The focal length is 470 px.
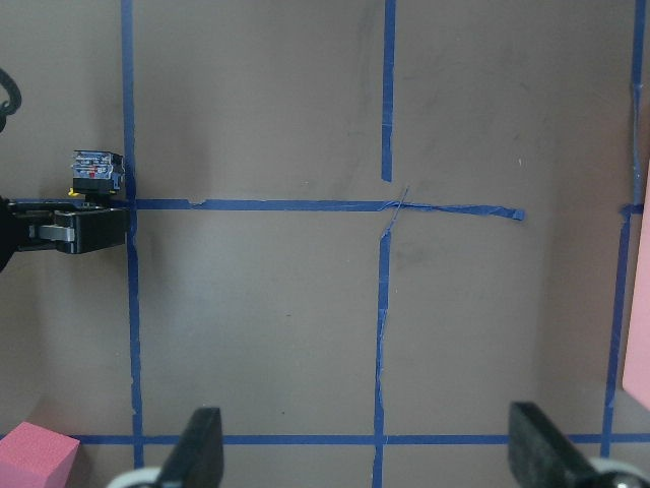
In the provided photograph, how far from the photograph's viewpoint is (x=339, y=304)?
46.3 cm

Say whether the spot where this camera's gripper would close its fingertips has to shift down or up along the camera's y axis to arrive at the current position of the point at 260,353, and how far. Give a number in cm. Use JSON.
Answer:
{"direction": "down", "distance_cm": 4.9}

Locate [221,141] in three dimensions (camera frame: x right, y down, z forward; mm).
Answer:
(-98, -97, 441)

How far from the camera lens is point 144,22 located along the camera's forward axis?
42.7 centimetres

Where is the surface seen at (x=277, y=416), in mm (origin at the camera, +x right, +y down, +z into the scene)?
(-49, 172, 475)

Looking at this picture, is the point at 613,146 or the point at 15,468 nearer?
the point at 15,468

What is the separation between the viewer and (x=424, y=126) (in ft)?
1.46

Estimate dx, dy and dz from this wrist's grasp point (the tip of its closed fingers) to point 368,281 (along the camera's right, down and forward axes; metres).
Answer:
(0.029, -0.023, 0.300)

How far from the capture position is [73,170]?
1.346 feet

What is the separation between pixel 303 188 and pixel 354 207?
53 mm

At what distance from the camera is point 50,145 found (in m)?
0.44

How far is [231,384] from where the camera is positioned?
470 mm

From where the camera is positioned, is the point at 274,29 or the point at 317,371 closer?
the point at 274,29

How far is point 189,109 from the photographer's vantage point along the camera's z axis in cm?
43.7

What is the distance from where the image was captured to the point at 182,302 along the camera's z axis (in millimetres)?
459

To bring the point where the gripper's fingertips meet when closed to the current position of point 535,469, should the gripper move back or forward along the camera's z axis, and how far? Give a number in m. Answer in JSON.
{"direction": "back", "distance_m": 0.034}

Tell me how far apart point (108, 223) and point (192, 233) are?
0.08 m

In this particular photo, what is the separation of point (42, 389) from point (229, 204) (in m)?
0.26

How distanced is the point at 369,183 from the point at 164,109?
0.20 metres

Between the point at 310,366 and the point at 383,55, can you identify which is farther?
the point at 310,366

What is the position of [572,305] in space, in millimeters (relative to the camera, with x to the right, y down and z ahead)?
(245, 60, 469)

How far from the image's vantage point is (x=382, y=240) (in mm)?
456

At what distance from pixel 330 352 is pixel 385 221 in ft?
0.46

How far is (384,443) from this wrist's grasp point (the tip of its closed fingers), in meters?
0.36

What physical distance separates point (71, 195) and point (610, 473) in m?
0.46
